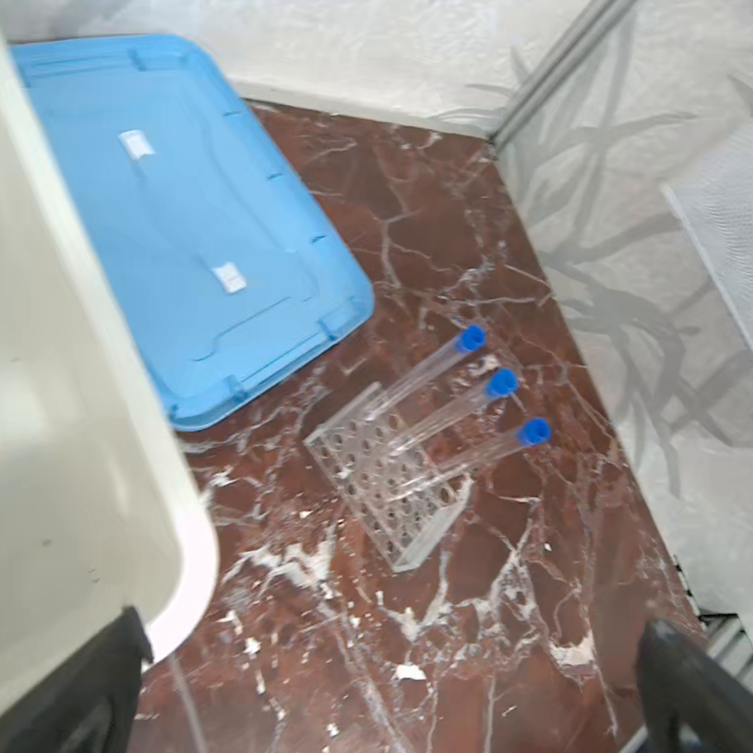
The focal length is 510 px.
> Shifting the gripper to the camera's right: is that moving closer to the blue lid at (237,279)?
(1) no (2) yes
(1)
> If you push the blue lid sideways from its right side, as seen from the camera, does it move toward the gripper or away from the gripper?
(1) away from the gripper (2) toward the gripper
(1)
